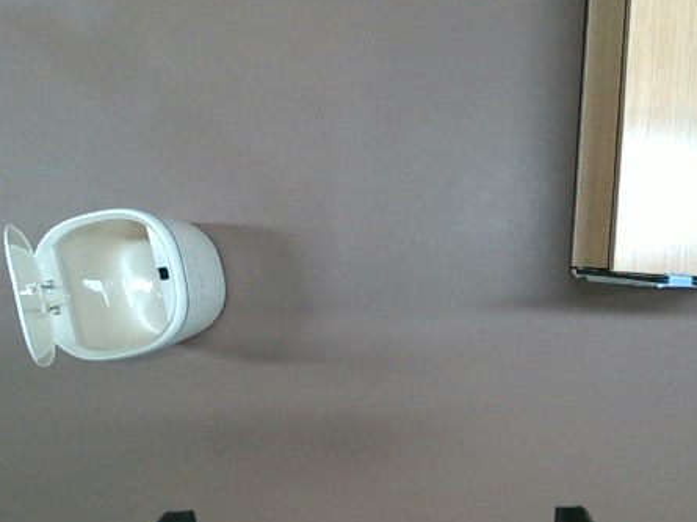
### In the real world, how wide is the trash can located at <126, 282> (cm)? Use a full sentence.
The breadth of the trash can located at <126, 282> is about 12.9 centimetres.

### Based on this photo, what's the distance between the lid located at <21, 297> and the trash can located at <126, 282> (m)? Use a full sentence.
The lid located at <21, 297> and the trash can located at <126, 282> are 0.108 metres apart.

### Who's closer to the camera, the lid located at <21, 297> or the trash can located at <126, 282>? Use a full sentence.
Weighing the lid located at <21, 297> against the trash can located at <126, 282> for camera distance, the nearer is the lid.

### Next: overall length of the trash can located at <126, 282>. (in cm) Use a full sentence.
Lengthwise, the trash can located at <126, 282> comes in at around 18.6 centimetres.

